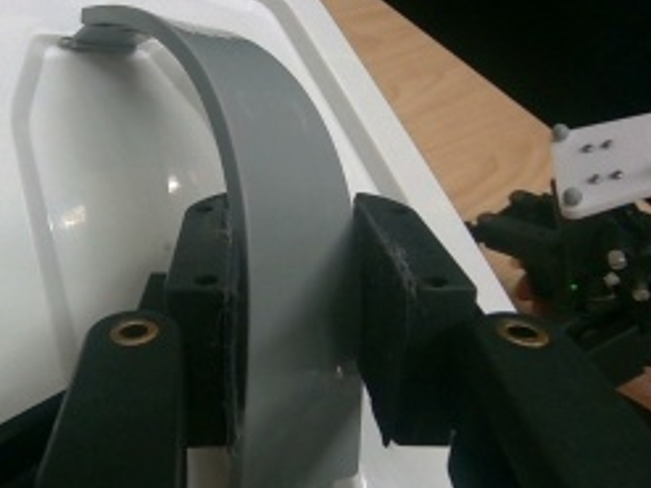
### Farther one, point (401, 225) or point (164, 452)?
point (401, 225)

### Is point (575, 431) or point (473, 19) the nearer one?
point (575, 431)

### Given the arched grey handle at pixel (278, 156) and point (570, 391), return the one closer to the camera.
point (570, 391)

